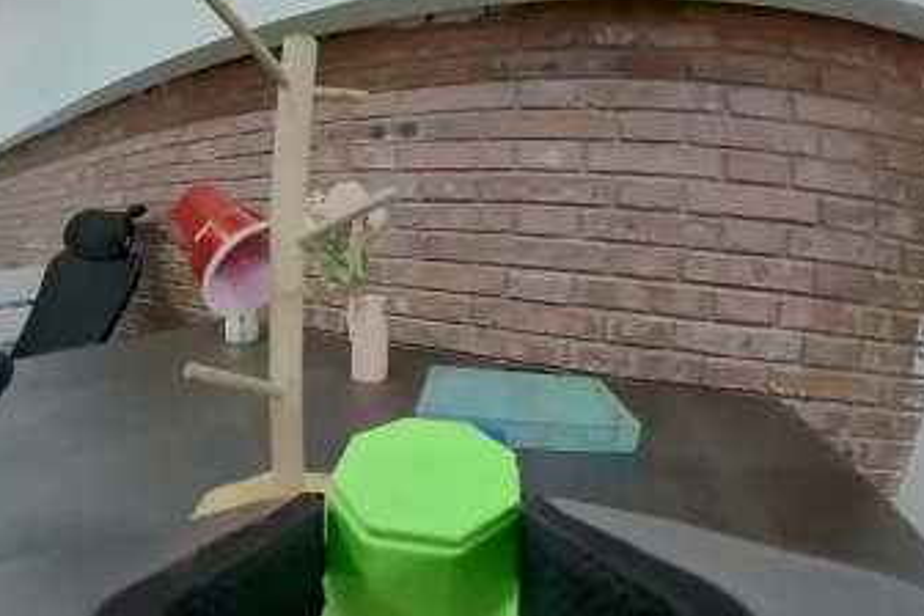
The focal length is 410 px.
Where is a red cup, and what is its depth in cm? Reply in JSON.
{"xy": [226, 246], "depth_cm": 23.1}
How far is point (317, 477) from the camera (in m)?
0.34
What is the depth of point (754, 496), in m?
0.31
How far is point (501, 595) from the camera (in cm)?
9.2
